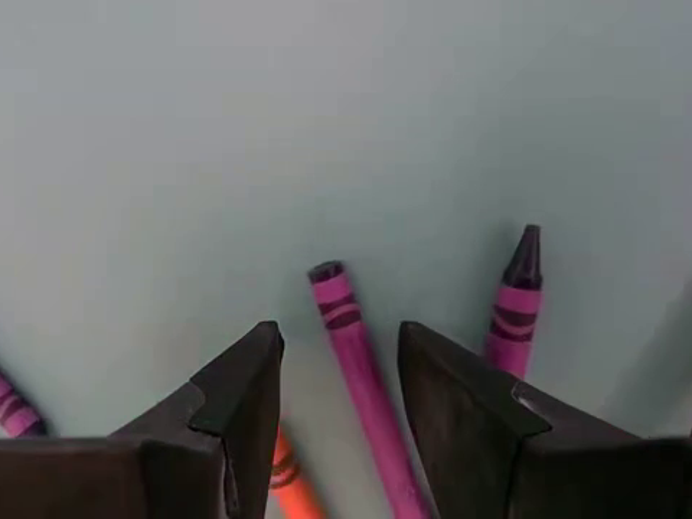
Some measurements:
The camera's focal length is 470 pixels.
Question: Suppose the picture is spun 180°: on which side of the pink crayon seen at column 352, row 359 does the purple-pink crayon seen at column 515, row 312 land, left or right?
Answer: left

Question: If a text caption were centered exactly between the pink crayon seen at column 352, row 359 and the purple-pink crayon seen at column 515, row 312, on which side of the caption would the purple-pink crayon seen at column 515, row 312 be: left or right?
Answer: right

